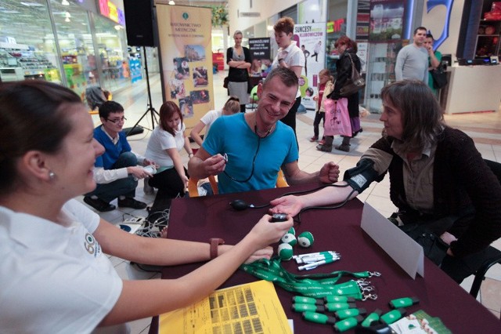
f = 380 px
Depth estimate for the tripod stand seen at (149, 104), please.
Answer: 15.5 ft
